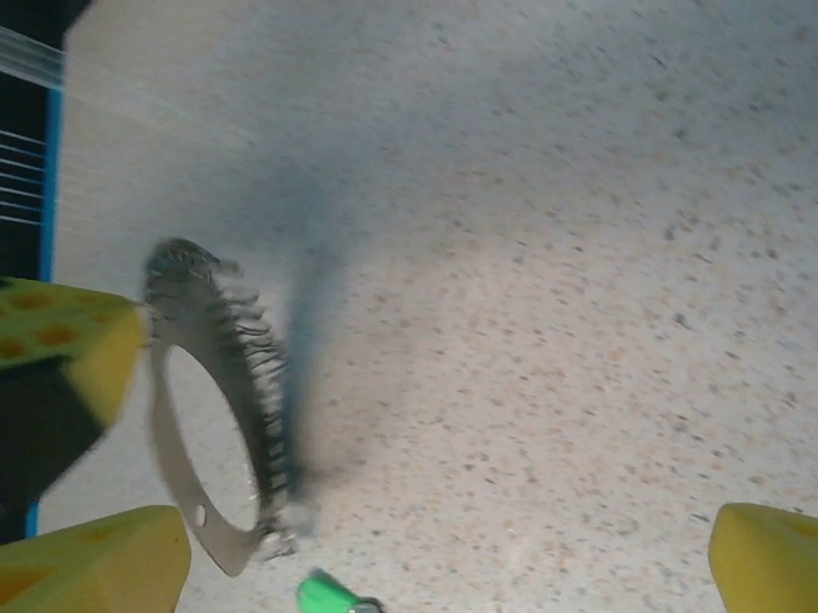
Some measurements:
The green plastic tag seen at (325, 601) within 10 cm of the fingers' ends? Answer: no
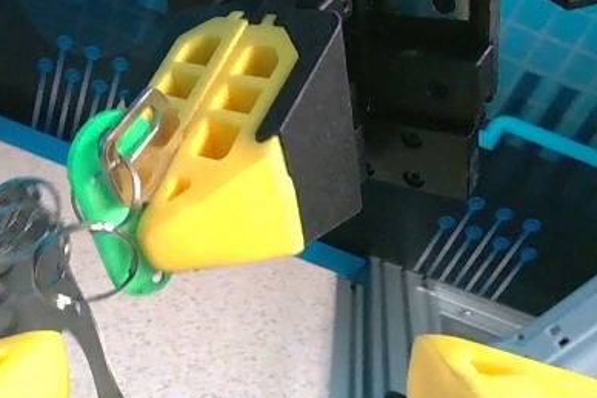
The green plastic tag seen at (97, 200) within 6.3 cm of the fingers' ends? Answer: yes
